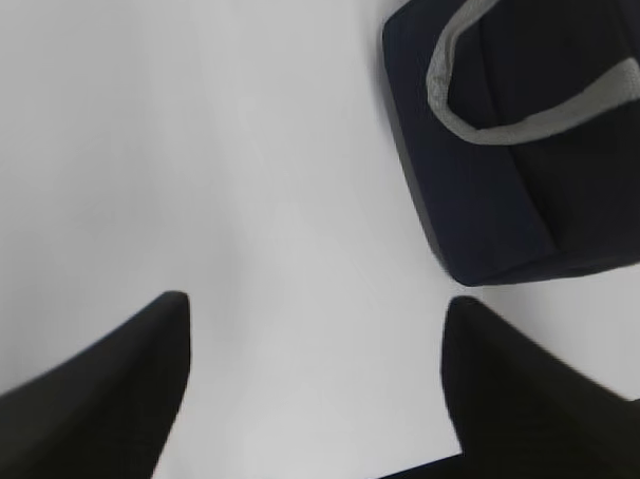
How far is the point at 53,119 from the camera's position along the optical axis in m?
0.41

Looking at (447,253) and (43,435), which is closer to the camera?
(43,435)

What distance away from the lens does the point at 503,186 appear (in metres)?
0.35

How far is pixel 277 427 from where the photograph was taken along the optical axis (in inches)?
14.88

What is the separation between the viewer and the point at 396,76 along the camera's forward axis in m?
0.43

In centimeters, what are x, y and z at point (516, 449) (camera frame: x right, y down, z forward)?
(3.3, 3.5, 8.9)

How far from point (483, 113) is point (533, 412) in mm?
292

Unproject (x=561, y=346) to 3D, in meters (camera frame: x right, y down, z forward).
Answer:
(0.189, 0.084, 0.417)

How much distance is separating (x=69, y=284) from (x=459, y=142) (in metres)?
0.30

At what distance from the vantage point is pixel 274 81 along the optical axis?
17.19 inches

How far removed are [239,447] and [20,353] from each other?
16.6 cm

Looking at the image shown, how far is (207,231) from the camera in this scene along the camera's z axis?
15.84 inches

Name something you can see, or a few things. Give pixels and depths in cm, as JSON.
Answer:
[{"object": "bag", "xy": [525, 142], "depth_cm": 32.3}]

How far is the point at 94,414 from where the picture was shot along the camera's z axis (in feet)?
0.25

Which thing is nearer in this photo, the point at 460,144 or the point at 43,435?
the point at 43,435

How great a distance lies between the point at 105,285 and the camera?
1.259ft

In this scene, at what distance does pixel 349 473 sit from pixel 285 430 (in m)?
0.05
